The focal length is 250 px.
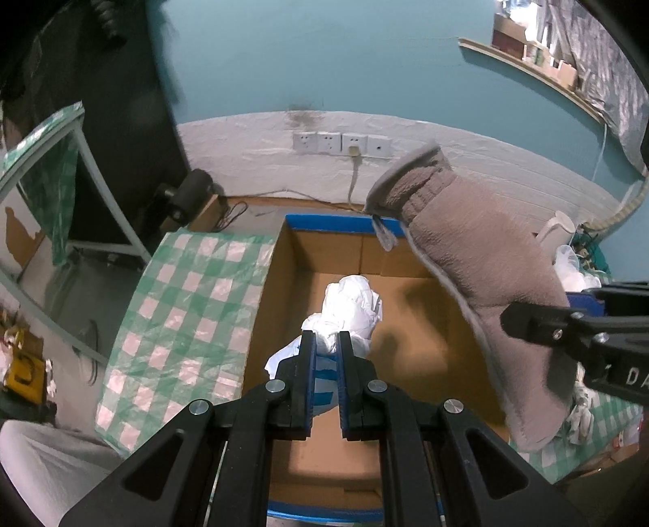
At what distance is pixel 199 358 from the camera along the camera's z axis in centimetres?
30.3

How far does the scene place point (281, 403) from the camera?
0.245 feet

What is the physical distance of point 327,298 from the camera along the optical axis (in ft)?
0.475

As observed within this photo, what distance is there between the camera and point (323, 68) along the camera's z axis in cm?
55.6

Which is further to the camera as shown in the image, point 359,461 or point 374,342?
point 374,342

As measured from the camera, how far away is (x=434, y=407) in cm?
6.9

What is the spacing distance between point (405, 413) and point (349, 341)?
0.166 ft

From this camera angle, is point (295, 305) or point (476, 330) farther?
point (295, 305)

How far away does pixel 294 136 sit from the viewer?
768mm

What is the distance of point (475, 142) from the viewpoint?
63.7 centimetres

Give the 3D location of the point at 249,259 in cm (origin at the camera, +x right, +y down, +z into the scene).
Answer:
(-11.8, -2.2, 39.0)

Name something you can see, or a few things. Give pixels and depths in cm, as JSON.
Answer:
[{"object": "slipper", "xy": [487, 292], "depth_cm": 10.8}, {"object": "open cardboard box", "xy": [406, 324], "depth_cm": 31.6}, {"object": "crumpled white plastic bag", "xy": [351, 310], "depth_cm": 13.5}, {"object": "green-and-white checked cloth", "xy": [195, 308], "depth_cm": 34.5}]

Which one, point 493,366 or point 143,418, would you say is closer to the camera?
point 493,366

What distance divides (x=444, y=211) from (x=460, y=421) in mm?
98

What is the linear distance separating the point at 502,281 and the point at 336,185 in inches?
34.85

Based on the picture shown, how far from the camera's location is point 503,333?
0.106 meters

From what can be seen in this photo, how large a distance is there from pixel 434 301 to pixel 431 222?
0.246 m

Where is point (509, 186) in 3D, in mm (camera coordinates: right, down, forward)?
(726, -336, 724)
